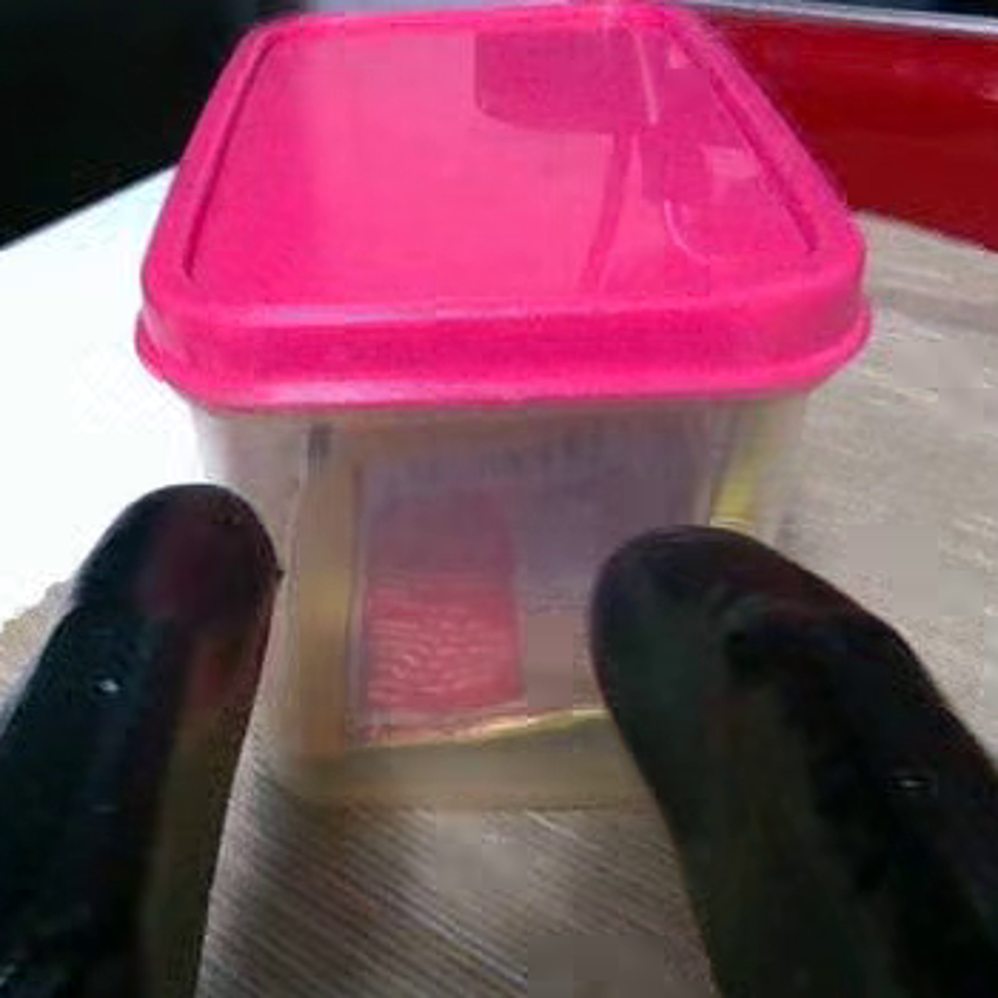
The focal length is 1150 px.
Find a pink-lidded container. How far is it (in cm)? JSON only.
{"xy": [431, 206], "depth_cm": 13.2}
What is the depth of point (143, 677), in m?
0.070
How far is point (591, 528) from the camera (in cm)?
12.0
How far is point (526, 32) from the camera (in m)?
0.182
